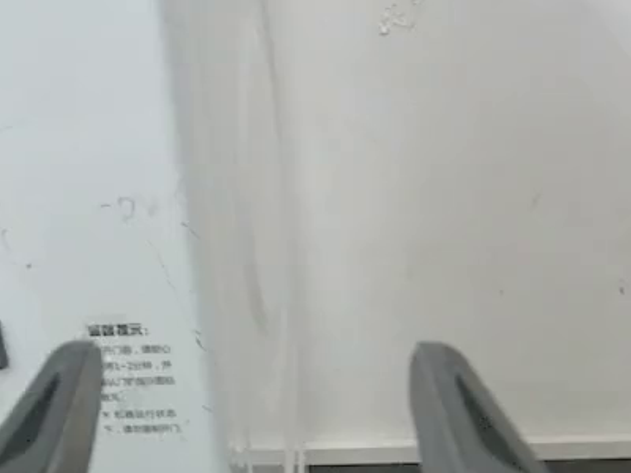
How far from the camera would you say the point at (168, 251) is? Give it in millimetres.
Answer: 257 mm
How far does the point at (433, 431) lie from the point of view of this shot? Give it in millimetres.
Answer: 97 mm
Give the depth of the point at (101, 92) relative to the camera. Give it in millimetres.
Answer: 241 mm
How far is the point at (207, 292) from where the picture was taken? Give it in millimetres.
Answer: 264 mm
